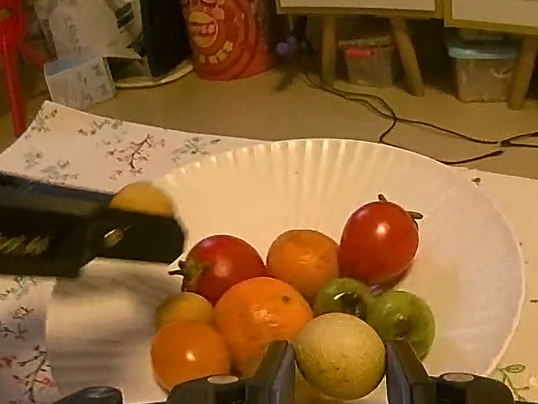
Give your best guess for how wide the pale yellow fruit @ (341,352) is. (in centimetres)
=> 2.3 centimetres.
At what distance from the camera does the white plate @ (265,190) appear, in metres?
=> 0.316 metres.
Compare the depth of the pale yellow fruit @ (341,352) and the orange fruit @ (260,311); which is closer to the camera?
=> The pale yellow fruit.
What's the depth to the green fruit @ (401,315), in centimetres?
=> 20.3 centimetres.
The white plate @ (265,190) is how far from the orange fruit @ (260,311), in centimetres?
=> 10.7 centimetres.
